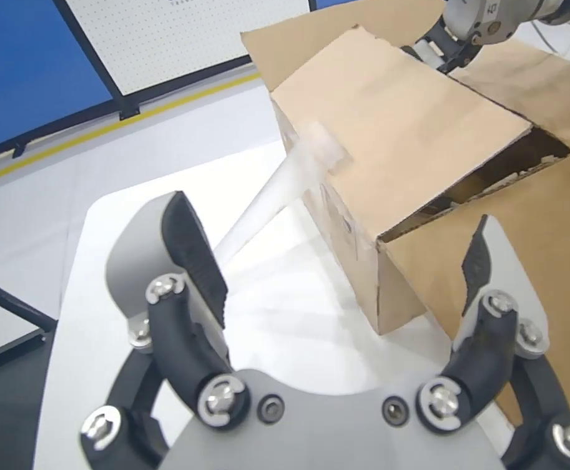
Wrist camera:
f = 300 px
How far does point (308, 352) lie from the point of view of this shot? Use a full sentence. Answer: Point (308, 352) is at a depth of 308 millimeters.
Looking at this photo, is point (283, 75) or point (294, 216) farther from where the picture was taken? Use a full sentence. Answer: Of point (283, 75) and point (294, 216), the one with the larger depth is point (294, 216).
please estimate depth for point (98, 266)
Use a full sentence. Answer: The distance between the camera and point (98, 266) comes out to 446 millimeters.
